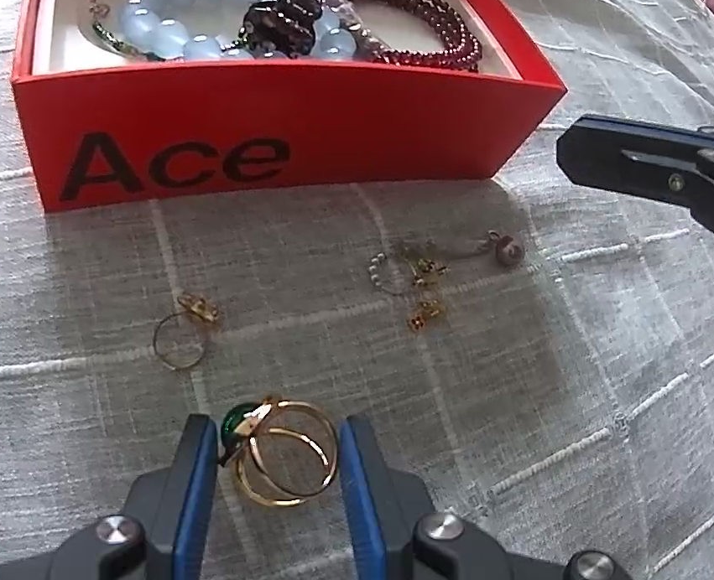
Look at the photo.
Need depth of the spot at pixel (x=263, y=256) from the camera.
(A) 15.8 cm (B) 11.3 cm
A
From the camera, how far is the spot at pixel (x=584, y=499)?
(A) 16.2 cm (B) 29.1 cm
A
In this photo, does the spot at pixel (x=515, y=512) lie less than 9.7 cm from the point the shot was taken from?
(A) Yes (B) No
B
The spot at pixel (x=86, y=225) further away than the spot at pixel (x=153, y=111)?
(A) No (B) Yes
B
